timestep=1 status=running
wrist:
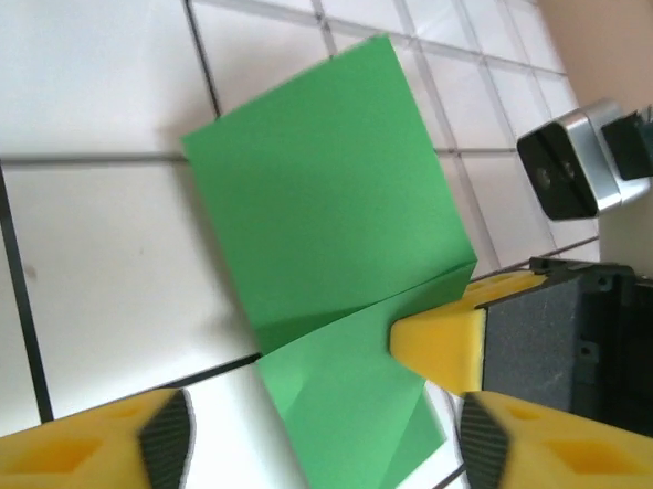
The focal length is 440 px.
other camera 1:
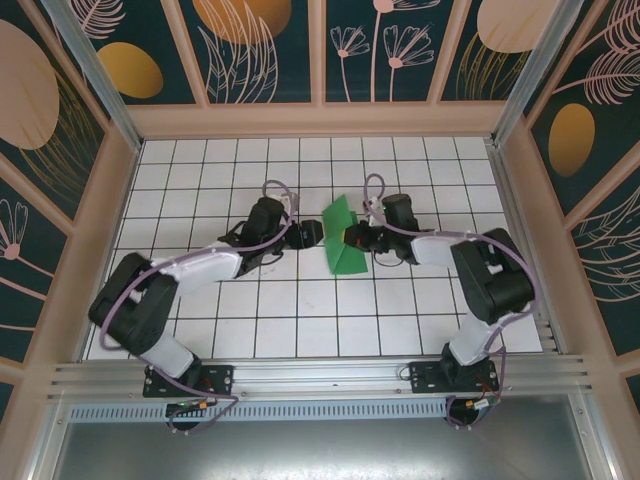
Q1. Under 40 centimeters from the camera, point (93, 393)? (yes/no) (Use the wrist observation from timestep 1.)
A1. Yes.

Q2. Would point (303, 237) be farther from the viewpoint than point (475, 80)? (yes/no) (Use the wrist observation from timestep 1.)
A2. No.

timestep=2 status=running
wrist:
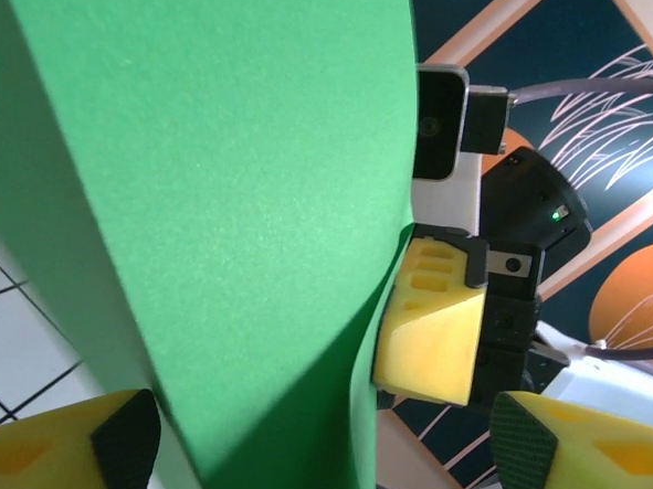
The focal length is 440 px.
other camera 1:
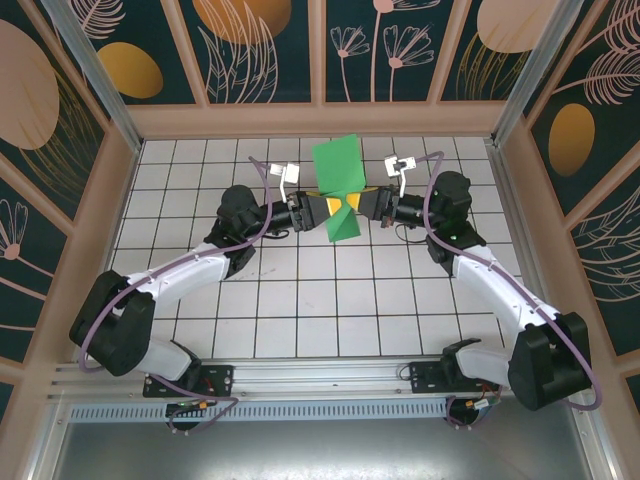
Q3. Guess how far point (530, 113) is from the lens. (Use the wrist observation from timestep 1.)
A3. 45.7 centimeters.

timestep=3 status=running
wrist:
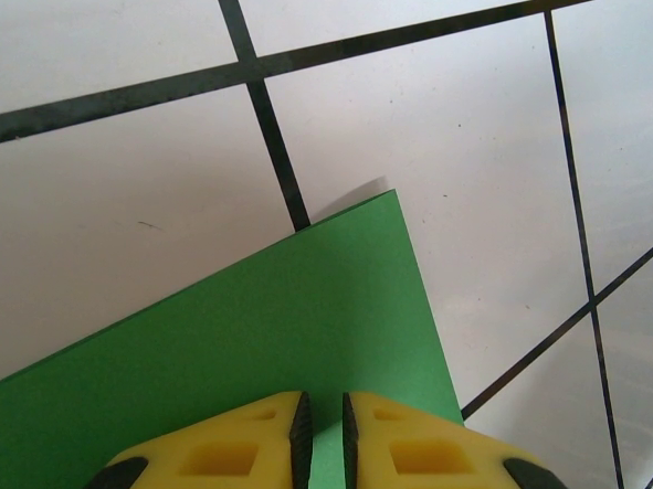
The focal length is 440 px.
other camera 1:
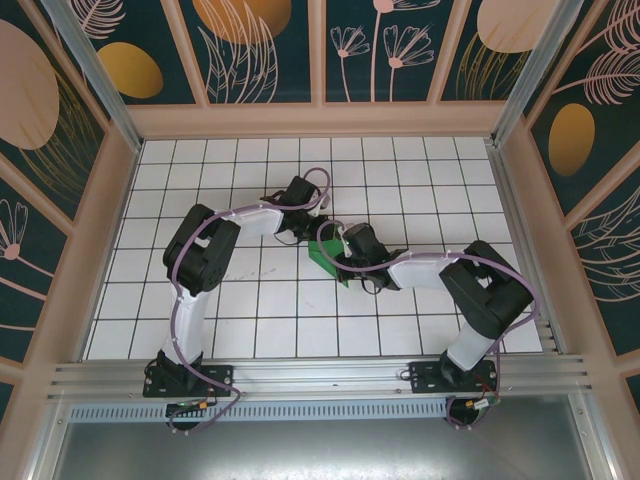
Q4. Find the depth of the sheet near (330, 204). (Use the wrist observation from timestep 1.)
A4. 17.9 centimeters.

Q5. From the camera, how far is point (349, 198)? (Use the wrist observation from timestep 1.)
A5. 17.8 centimeters.

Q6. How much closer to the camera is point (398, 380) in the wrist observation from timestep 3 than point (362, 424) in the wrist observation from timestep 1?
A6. 7.6 centimeters.

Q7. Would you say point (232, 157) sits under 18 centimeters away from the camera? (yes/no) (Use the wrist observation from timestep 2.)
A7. Yes.

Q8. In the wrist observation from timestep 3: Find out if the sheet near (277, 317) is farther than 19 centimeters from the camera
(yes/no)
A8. No.

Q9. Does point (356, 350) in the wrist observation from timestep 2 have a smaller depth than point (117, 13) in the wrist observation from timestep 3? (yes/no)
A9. No.

